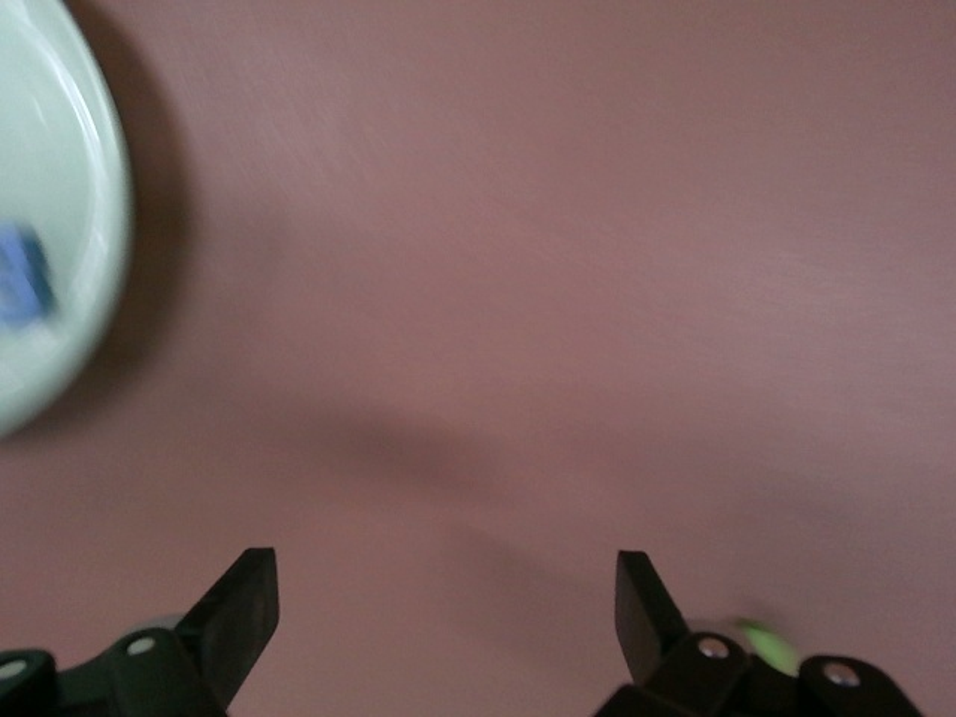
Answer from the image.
What's the distance between the gripper's fingertips and the green plate at (x=64, y=168), in metres? Tell me briefly.

Distance is 0.21 m.

